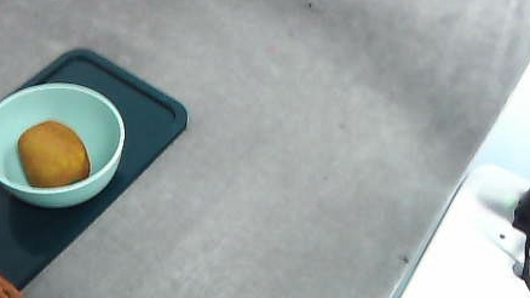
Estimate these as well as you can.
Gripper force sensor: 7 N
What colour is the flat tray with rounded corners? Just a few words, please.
Dark teal
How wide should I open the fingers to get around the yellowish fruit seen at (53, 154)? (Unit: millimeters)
55 millimeters
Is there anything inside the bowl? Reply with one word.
Yes
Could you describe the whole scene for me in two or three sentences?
A pale mint-green bowl holding a rounded, golden-brown item sits on a dark teal tray at the left. Most of the view is a bare grey surface with a few dark specks. Along the right side there is a white area with part of a black object at the edge.
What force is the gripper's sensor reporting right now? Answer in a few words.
7 N
